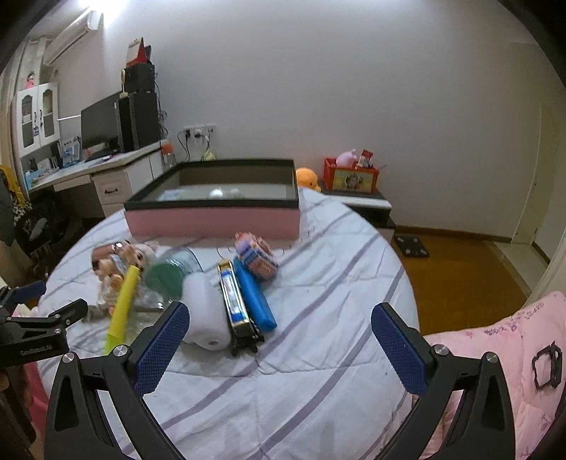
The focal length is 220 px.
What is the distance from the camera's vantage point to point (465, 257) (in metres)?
1.38

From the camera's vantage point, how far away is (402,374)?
0.07 metres

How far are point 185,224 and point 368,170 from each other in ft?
3.89

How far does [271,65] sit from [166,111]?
30.28 inches

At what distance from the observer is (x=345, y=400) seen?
0.12 metres

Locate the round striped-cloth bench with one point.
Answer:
(318, 354)

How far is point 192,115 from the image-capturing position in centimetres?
120.0

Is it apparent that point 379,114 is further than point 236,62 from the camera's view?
Yes

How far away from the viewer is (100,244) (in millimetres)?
280

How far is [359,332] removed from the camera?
17.6cm

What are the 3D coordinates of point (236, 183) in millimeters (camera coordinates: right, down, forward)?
(-95, -134, 474)

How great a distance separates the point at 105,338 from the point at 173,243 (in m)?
0.17

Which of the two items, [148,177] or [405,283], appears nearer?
[405,283]

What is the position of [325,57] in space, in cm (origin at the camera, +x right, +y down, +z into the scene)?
(29.5, -114.9, 96.5)

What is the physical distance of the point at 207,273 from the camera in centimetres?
24.1

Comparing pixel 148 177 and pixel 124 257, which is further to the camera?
pixel 148 177

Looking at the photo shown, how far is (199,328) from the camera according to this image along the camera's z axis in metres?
0.14

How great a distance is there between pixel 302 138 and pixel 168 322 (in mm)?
1417
